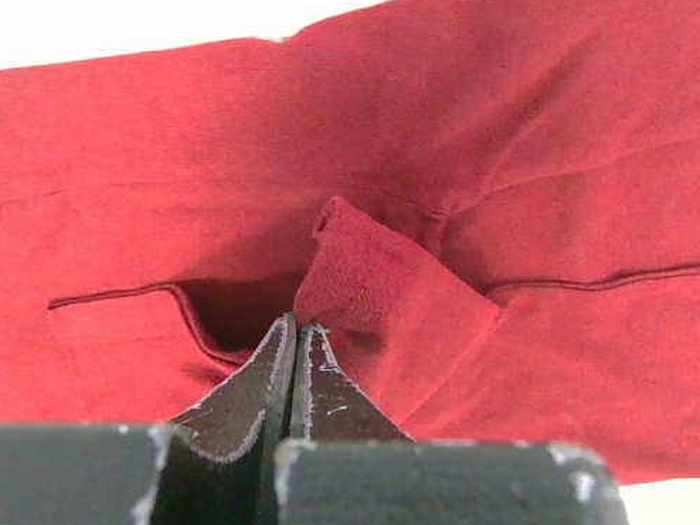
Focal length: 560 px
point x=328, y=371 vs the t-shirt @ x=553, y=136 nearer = point x=328, y=371
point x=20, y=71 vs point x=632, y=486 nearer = point x=20, y=71
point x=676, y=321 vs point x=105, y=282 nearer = point x=105, y=282
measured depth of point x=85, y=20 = 0.166 m
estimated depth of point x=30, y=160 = 0.179 m
